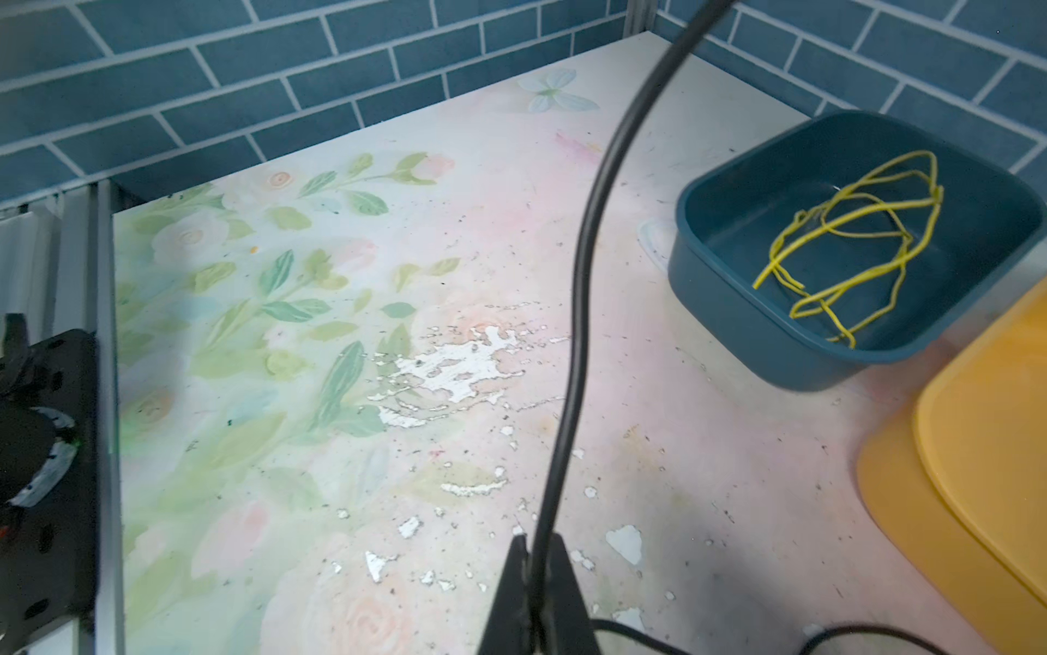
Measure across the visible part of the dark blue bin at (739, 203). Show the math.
Real size ≈ 17.3 cm
Opposite edges: (762, 144), (939, 334)
Apparent size = sqrt((939 - 762)^2 + (334 - 144)^2) = 260 px
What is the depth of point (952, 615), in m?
0.19
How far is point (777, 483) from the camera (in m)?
0.23
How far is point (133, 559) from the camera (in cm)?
21.1
